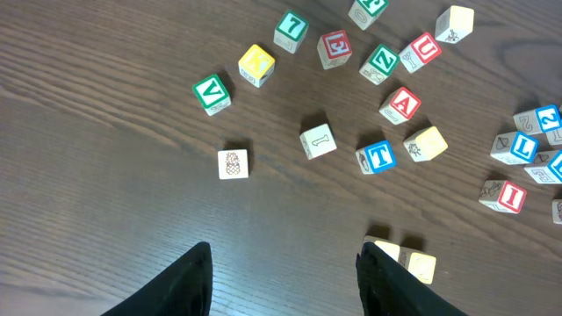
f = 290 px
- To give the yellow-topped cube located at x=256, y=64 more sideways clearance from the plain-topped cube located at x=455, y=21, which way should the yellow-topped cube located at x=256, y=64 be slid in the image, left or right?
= left
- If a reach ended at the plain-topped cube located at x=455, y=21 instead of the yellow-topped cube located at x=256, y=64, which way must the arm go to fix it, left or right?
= left
